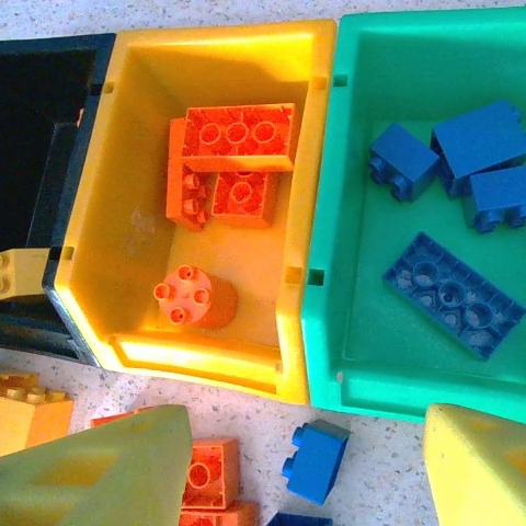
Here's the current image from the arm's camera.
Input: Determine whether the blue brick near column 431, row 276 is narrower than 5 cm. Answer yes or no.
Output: yes
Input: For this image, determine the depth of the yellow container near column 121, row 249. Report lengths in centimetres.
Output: around 23 cm
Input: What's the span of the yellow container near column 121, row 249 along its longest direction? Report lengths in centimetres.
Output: around 18 cm
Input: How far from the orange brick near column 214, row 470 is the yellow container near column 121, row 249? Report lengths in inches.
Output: around 5 in
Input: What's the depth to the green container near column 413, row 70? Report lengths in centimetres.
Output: around 21 cm
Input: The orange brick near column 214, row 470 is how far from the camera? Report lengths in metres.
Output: around 0.23 m
